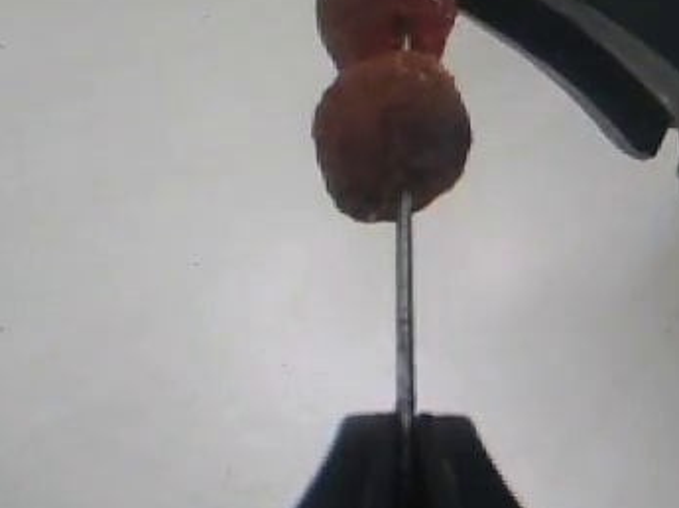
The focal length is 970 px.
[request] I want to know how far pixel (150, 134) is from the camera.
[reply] 390 millimeters
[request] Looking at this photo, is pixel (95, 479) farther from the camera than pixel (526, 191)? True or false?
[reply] False
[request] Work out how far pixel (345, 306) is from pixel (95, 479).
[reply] 138 millimeters
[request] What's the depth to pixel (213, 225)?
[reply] 385 millimeters
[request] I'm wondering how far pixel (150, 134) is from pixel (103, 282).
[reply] 76 millimeters
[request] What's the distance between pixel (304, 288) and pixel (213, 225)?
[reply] 45 millimeters
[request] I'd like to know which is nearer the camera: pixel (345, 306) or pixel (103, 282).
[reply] Pixel (103, 282)
